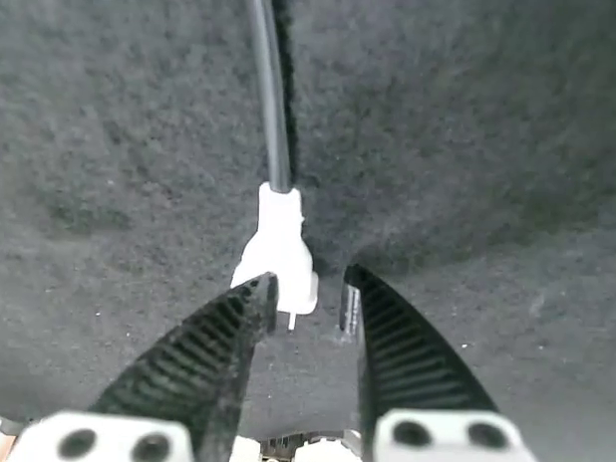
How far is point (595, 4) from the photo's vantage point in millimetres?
68

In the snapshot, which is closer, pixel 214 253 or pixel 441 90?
pixel 441 90

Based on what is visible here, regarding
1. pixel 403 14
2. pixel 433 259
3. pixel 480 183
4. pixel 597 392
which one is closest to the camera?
pixel 403 14

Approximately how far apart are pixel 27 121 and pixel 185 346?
5.9 centimetres

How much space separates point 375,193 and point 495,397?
0.401 ft

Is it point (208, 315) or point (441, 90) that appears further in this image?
point (208, 315)

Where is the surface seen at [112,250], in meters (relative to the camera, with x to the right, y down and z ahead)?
(-0.056, 0.006, 0.130)

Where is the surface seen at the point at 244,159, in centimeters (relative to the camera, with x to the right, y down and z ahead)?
(-1.4, -1.6, 9.8)

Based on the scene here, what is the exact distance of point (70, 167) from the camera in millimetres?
106

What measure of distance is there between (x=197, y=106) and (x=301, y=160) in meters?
0.024

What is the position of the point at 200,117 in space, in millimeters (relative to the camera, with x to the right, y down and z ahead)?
(-22, -23, 91)

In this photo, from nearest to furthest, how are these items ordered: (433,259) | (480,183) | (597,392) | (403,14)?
(403,14)
(480,183)
(433,259)
(597,392)

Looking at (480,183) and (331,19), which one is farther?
(480,183)

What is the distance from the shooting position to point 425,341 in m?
0.099

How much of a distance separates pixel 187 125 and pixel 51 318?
0.393 feet

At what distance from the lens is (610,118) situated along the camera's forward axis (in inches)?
3.19

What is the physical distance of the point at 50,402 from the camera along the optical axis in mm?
255

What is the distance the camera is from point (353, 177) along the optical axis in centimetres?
9.9

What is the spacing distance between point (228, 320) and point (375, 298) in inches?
1.42

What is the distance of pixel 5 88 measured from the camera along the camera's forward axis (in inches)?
3.57

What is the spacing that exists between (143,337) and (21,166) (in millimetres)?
87

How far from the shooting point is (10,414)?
0.288m

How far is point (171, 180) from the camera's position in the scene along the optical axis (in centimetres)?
10.5
